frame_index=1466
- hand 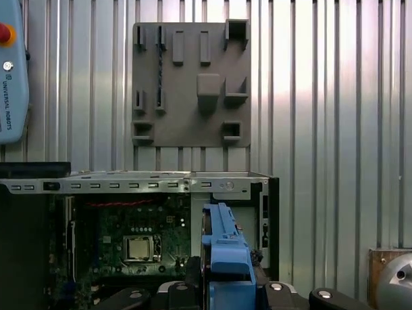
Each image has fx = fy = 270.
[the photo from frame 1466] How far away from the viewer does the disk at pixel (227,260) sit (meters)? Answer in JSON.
{"value_m": 0.118}

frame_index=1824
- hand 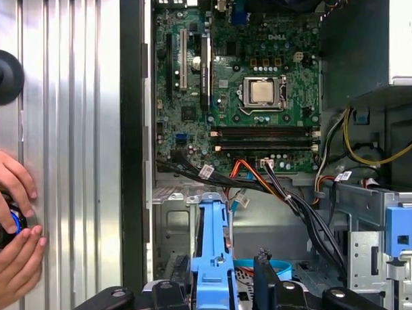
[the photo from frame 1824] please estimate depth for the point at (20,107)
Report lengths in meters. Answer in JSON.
{"value_m": 0.415}

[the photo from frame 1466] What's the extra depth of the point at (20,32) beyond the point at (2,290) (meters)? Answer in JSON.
{"value_m": 0.113}

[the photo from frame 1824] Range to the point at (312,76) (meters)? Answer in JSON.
{"value_m": 0.402}

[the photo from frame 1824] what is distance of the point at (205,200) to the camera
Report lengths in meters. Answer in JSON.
{"value_m": 0.258}

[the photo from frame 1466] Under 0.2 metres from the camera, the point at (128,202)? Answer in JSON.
{"value": false}

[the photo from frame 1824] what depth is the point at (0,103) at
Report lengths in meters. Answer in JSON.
{"value_m": 0.412}

